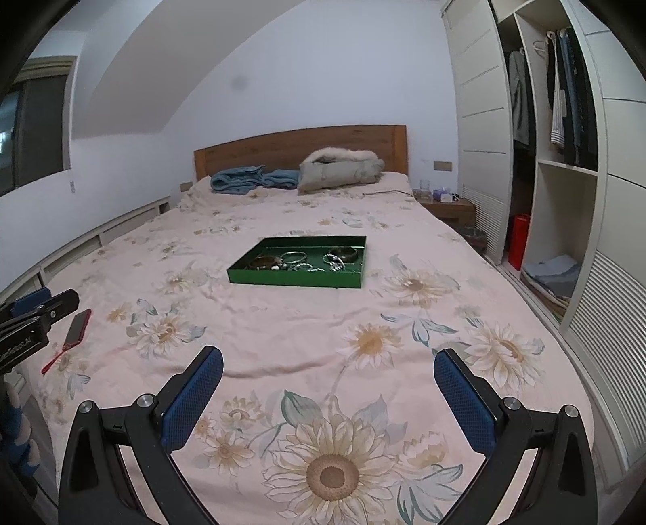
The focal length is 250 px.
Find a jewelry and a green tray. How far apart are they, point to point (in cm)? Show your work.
Jewelry: pixel (348, 254), depth ≈ 63.7 cm
Green tray: pixel (315, 246), depth ≈ 69.9 cm
Offset in the image plane ≈ 9.3 cm
Depth offset = 69.9 - 63.7 = 6.2 cm
Distance = √(offset in the image plane² + depth offset²) = √(9.3² + 6.2²) = 11.2 cm
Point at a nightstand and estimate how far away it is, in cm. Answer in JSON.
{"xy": [456, 214], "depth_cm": 159.3}
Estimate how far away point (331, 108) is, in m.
1.685
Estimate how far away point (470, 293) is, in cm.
41.9
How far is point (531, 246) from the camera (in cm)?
108.6
